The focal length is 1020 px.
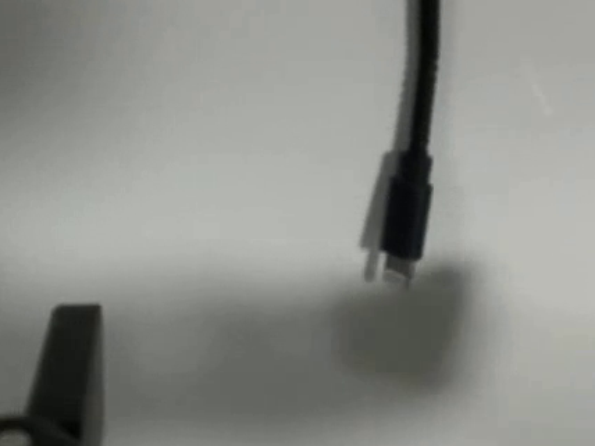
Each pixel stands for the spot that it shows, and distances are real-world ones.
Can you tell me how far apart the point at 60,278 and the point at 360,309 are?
0.06 metres

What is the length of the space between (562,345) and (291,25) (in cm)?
8.9

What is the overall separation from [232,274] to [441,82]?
5.5 centimetres

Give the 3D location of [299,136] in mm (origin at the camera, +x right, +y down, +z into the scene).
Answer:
(0, -16, 193)

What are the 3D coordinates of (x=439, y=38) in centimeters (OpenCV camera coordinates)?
(2.5, -3.3, 18.6)

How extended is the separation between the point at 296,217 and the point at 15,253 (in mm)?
57

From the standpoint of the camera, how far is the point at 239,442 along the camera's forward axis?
22.4 centimetres

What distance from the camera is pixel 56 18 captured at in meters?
0.18

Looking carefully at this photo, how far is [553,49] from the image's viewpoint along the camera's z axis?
0.621 ft

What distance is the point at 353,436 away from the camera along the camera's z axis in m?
0.23

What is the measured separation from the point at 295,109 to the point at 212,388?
6.5cm

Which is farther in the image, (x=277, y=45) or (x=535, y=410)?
(x=535, y=410)

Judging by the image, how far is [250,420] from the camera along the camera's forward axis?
8.71 inches

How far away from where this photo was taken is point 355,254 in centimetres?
20.5

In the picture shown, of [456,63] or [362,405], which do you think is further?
[362,405]

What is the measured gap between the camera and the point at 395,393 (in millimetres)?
220

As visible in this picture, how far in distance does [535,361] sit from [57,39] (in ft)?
0.39

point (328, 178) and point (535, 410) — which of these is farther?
point (535, 410)

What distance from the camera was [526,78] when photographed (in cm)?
19.1

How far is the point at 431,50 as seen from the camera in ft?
0.61

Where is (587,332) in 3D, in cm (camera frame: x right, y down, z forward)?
(5.9, 2.3, 21.6)
